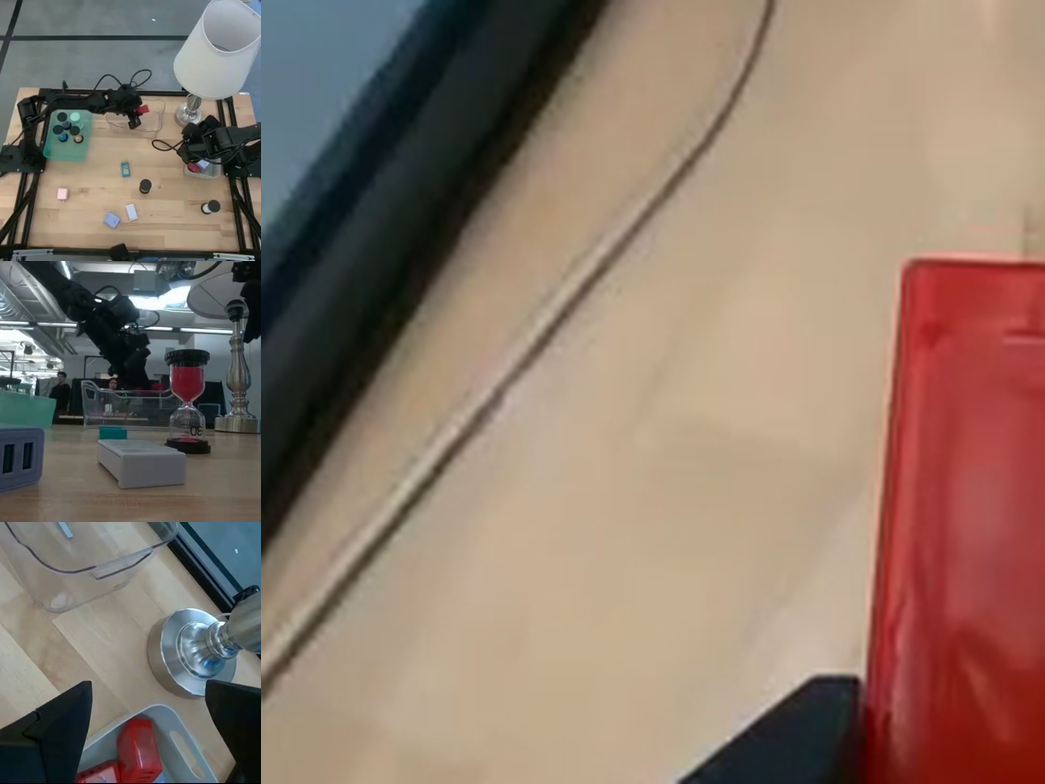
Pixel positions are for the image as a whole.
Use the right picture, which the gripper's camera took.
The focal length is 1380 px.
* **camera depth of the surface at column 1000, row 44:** 261 millimetres
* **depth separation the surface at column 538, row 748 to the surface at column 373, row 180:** 44 millimetres
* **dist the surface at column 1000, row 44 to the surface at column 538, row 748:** 155 millimetres
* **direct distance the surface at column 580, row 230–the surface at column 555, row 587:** 70 millimetres
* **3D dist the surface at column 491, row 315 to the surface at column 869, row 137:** 76 millimetres
